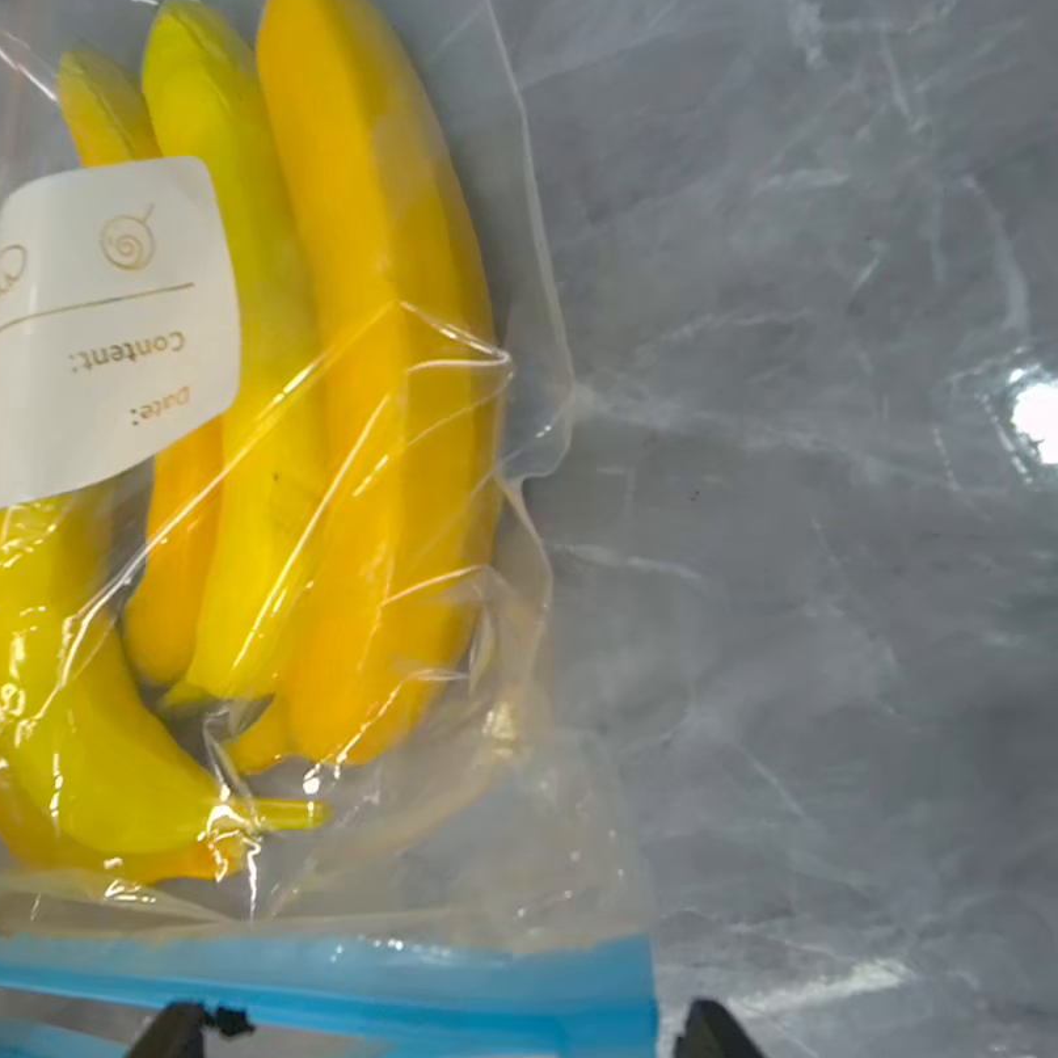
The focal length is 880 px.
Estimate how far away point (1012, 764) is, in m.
0.143
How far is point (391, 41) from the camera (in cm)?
20.1
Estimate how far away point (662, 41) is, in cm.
18.3
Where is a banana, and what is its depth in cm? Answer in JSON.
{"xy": [203, 87], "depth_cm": 19.4}
